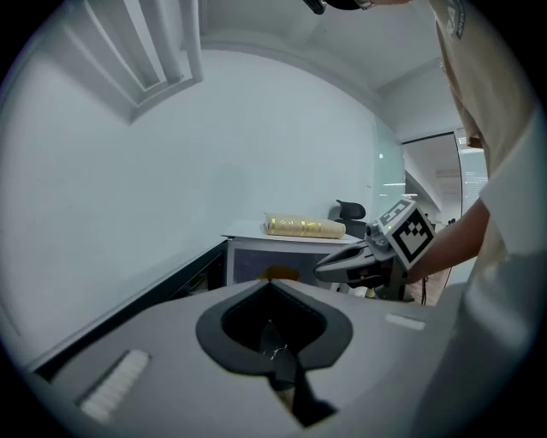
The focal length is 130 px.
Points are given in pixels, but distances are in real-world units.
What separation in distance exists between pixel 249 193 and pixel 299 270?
0.627 meters

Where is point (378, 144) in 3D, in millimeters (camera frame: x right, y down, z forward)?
(1339, -946, 1238)

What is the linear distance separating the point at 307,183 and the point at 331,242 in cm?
78.6

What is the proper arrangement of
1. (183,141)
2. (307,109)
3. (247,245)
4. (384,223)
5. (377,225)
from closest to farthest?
(384,223)
(377,225)
(247,245)
(183,141)
(307,109)

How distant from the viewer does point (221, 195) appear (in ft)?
2.738

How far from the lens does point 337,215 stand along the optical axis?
1.131 m

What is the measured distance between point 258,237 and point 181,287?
19.1cm

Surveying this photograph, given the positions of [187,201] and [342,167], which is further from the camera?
[342,167]

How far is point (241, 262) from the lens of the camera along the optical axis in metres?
0.546

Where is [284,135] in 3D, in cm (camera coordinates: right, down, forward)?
(8.8, -65.3, 91.0)

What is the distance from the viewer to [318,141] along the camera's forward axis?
3.283ft

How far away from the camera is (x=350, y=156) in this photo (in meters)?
1.119

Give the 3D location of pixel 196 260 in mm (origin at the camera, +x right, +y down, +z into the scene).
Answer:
(-104, 56, 155)

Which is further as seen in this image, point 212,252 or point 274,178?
point 274,178

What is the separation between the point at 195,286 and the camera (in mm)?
167

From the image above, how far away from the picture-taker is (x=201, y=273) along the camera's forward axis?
173 mm

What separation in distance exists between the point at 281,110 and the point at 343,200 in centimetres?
97.3

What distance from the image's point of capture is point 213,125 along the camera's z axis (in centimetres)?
75.1

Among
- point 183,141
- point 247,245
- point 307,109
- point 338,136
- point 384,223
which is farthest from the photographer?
point 338,136

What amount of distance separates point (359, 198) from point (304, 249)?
1253 millimetres

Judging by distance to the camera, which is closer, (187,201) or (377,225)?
(377,225)

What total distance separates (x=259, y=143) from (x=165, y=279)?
38.62 inches

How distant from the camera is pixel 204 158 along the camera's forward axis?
768 mm
